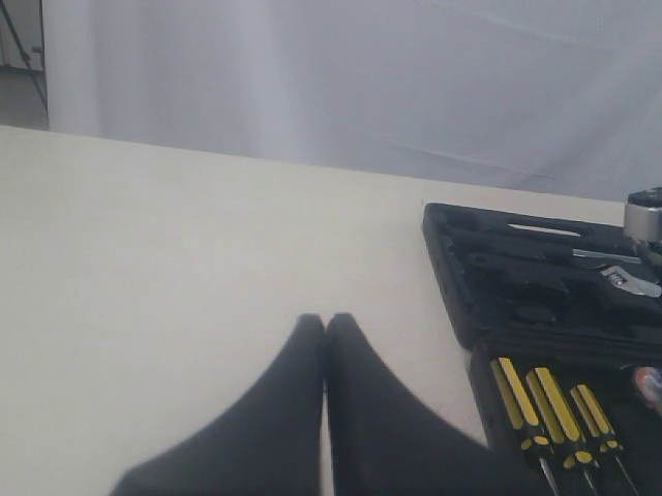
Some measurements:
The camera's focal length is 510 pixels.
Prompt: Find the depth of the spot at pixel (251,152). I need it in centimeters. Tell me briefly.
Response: In camera coordinates, the spot at pixel (251,152) has a depth of 101.0 centimeters.

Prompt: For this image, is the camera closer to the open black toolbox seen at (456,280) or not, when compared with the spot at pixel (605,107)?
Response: Yes

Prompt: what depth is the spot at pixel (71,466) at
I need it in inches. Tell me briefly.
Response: From where the picture was taken, the spot at pixel (71,466) is about 11.0 inches away.

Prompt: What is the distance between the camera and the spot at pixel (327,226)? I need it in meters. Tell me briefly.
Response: The spot at pixel (327,226) has a depth from the camera of 0.548 meters.

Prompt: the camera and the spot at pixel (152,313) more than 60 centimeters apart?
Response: No

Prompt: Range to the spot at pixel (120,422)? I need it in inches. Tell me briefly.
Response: The distance from the camera to the spot at pixel (120,422) is 12.1 inches.

